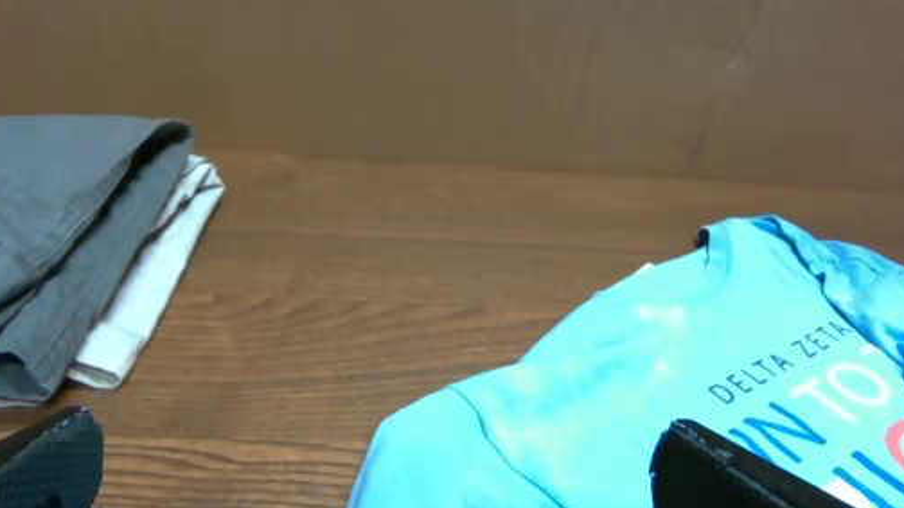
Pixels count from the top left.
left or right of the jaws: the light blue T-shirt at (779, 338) right
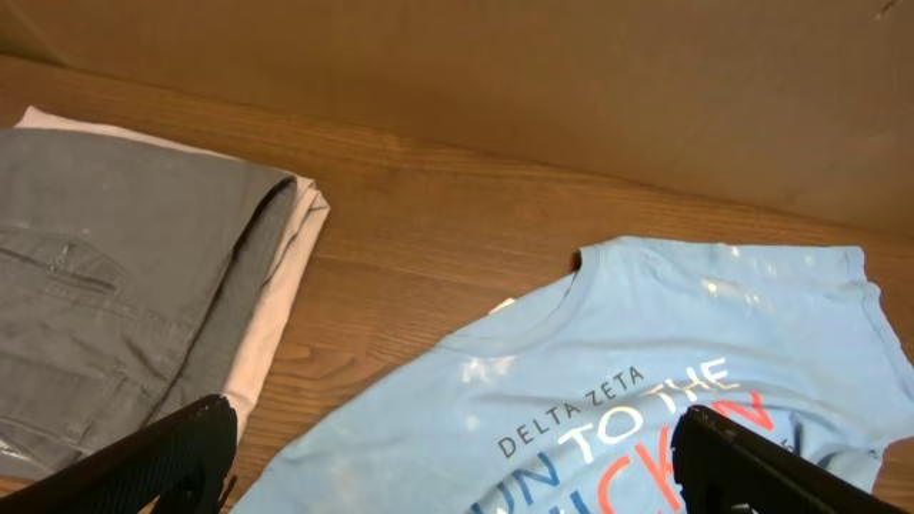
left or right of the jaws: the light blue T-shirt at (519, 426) right
